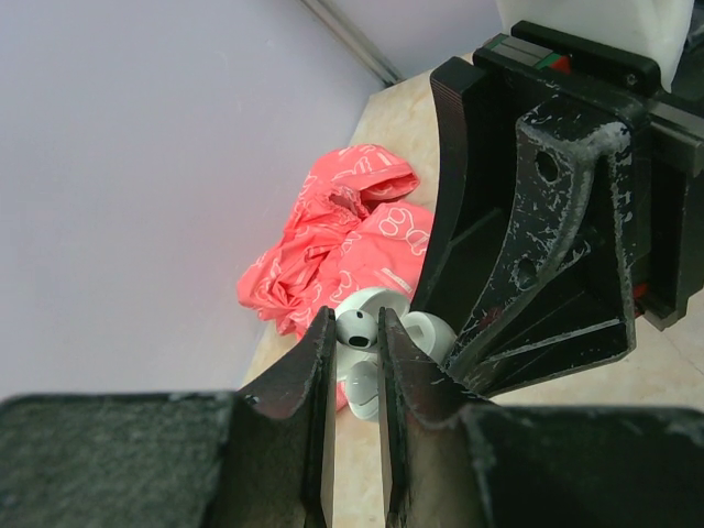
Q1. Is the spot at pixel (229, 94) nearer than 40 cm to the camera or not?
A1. No

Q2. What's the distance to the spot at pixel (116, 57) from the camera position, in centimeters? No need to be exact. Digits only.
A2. 58

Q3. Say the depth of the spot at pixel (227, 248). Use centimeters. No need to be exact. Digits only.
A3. 69

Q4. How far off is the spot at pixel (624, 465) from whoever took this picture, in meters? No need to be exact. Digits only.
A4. 0.03

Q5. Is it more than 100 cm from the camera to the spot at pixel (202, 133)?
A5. No

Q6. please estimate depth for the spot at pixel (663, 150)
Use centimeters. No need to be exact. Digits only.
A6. 9

